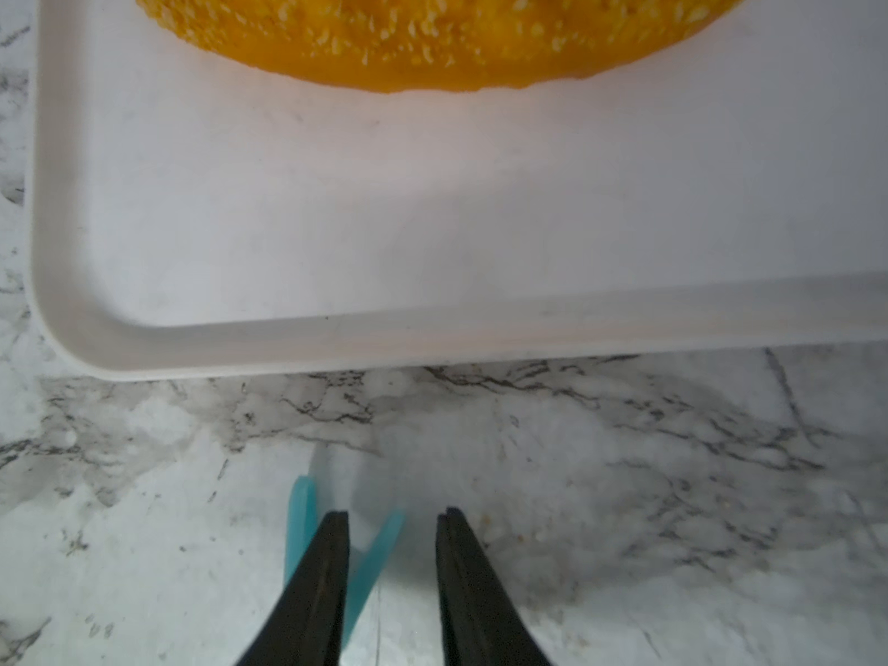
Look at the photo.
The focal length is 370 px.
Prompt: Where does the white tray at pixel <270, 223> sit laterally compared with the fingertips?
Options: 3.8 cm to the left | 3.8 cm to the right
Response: 3.8 cm to the left

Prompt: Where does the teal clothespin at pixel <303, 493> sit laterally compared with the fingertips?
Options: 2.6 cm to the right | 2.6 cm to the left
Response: 2.6 cm to the left

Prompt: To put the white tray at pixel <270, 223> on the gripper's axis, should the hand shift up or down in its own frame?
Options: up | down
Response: up

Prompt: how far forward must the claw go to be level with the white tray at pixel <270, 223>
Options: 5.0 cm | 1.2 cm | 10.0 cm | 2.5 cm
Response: 5.0 cm

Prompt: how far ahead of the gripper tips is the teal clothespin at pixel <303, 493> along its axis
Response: 1.1 cm

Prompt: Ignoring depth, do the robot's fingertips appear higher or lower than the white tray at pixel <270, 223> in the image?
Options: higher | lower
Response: lower

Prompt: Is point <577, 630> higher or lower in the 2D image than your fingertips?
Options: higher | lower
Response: lower

